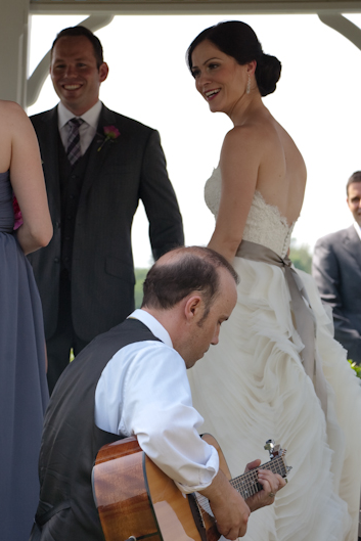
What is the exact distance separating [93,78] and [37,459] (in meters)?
2.16

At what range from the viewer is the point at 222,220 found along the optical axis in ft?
13.8

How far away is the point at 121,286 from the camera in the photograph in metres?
5.23

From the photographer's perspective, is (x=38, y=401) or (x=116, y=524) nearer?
(x=116, y=524)

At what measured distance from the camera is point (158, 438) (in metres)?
2.62

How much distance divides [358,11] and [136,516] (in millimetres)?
4187

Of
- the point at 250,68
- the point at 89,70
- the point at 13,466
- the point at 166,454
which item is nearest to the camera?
the point at 166,454

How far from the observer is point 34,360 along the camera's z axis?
12.6 feet

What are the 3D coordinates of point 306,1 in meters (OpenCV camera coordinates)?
(0.69, -1.47, 6.12)

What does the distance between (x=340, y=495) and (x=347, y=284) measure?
338cm

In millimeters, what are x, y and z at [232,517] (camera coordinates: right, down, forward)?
(135, 640, 2823)

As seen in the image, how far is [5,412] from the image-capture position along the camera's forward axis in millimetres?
3713

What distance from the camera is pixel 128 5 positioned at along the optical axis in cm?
632

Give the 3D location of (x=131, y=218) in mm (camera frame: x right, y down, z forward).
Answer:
(-233, -247, 5271)

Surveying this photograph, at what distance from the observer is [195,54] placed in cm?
441

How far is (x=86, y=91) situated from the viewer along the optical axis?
5287mm

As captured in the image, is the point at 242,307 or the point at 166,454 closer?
the point at 166,454

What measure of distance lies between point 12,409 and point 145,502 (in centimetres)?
120

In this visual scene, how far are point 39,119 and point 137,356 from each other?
112 inches

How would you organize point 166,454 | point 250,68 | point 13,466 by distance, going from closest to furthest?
point 166,454
point 13,466
point 250,68

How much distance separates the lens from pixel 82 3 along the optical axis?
638cm

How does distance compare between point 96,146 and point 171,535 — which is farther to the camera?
point 96,146

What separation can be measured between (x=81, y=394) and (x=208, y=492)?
1.34 ft
